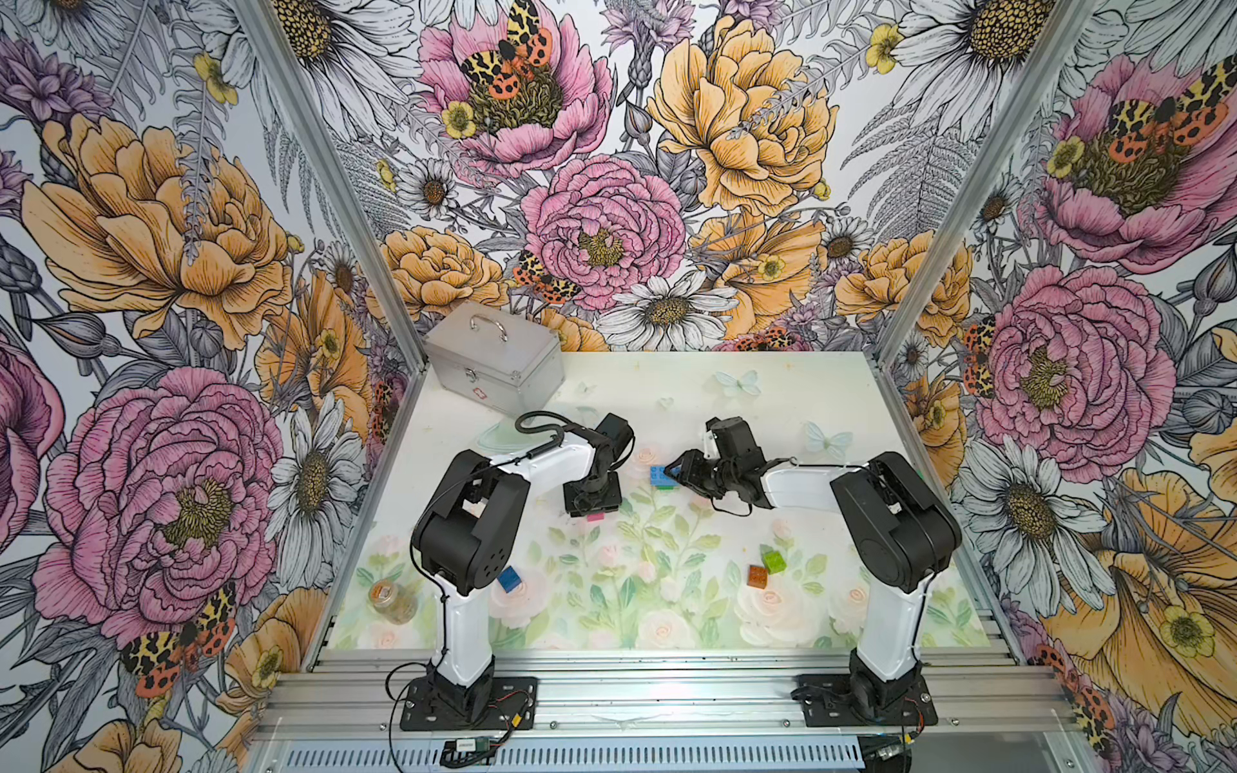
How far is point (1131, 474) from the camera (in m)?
0.66
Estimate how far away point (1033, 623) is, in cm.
82.4
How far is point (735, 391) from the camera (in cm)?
117.6
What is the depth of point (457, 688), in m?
0.64
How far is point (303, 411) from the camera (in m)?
0.84
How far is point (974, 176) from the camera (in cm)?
91.0
